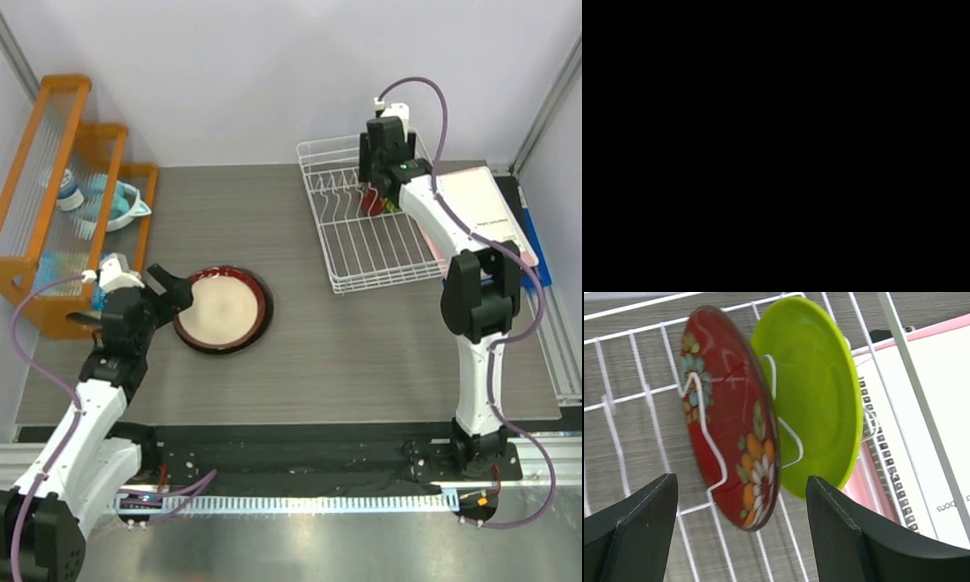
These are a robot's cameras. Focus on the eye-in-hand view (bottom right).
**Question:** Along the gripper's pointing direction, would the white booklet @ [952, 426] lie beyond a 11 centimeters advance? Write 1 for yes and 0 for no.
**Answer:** 1

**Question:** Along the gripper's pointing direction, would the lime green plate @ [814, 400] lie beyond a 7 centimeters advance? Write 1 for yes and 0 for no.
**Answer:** 1

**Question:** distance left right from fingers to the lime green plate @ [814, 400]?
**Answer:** 4.9 centimeters right.

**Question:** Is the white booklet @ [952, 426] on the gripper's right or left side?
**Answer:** Right.

